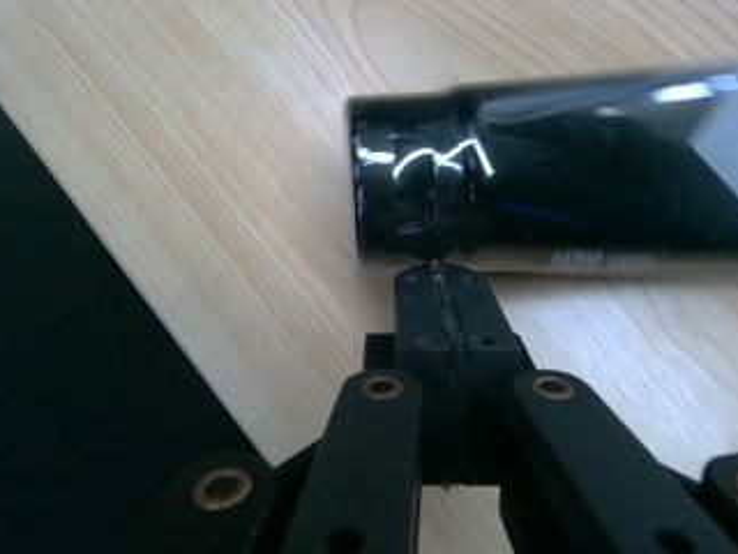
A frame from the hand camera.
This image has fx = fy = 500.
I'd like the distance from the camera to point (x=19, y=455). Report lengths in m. ~0.135 metres.
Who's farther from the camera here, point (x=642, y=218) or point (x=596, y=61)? Point (x=596, y=61).
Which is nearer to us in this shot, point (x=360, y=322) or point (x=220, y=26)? Point (x=360, y=322).
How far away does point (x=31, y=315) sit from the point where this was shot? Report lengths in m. ~0.142 metres.
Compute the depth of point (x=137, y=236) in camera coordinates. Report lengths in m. ~0.142 metres.
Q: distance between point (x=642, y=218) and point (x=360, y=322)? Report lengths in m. ~0.070 metres.
